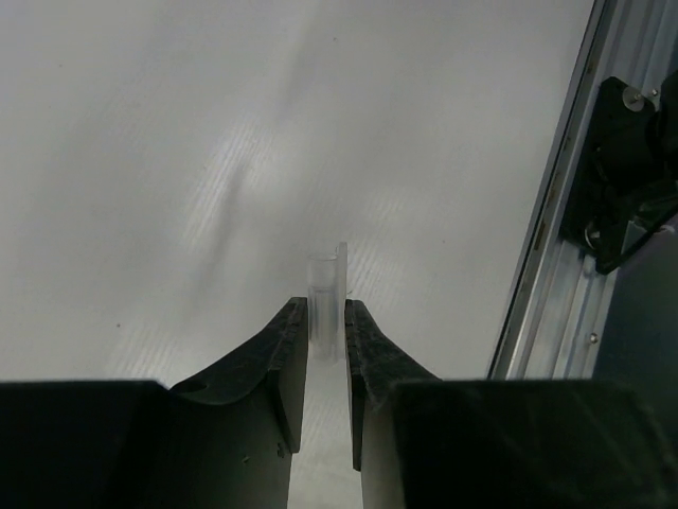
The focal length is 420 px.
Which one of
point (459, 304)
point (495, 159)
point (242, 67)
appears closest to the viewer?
point (242, 67)

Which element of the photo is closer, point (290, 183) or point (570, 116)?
point (290, 183)

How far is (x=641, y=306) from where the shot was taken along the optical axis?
1.385 ft

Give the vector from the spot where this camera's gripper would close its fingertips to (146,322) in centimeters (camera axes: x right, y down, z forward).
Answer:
(-13.1, 2.7, 13.9)

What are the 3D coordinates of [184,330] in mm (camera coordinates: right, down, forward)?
(-112, 50, 295)

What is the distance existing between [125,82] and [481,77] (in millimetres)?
318

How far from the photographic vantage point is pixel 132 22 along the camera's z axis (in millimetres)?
314

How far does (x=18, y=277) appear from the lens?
0.270m

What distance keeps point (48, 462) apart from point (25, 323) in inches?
11.86

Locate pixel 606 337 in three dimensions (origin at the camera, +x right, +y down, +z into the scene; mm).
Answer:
(260, 76, 404)

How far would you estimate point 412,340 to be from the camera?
34.6 centimetres

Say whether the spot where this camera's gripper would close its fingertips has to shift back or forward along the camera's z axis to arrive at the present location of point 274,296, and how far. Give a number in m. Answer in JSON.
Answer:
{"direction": "forward", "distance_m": 0.168}

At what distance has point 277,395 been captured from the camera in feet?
0.251

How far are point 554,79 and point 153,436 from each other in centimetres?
50.9

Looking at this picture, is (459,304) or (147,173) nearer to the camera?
(147,173)

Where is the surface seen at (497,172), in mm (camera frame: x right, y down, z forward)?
(149, -84, 395)

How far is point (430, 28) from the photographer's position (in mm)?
395

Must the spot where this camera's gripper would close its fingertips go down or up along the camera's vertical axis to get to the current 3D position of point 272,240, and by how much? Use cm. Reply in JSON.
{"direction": "up", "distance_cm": 3.2}

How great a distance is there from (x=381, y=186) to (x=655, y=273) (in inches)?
12.46

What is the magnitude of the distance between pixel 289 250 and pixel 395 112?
0.160 m

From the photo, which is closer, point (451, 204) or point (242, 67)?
point (242, 67)

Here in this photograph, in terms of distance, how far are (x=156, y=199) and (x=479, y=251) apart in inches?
10.79

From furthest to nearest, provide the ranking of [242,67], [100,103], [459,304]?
[459,304] > [242,67] > [100,103]

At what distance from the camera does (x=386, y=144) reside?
363 mm

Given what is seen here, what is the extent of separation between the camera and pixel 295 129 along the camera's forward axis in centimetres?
34.0

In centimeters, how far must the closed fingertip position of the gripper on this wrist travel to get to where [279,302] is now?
17.4

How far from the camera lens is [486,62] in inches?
16.13
